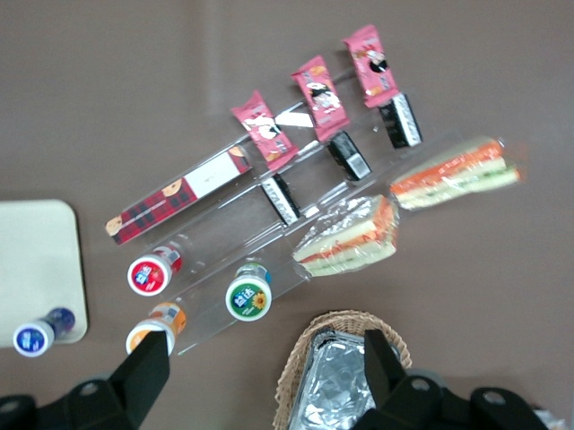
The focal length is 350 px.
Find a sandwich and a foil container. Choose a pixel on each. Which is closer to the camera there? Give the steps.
Sandwich: at (457, 170), depth ≈ 42.1 cm
Foil container: at (335, 385), depth ≈ 62.1 cm
Comparison: 42.1 < 62.1
Closer: sandwich
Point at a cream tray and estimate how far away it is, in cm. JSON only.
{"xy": [35, 259], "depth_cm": 63.0}
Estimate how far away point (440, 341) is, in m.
0.679
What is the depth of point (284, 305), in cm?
65.9
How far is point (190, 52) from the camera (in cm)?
60.3
